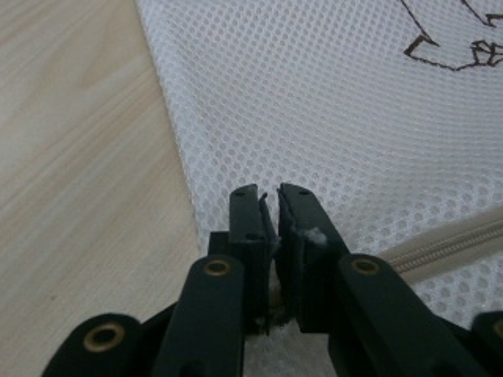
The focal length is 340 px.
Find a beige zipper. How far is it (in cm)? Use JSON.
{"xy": [453, 245], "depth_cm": 9.5}
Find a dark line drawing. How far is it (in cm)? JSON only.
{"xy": [488, 41], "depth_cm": 15.7}
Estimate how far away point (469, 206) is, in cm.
9.9
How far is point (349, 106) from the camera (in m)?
0.137
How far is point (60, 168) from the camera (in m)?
0.130
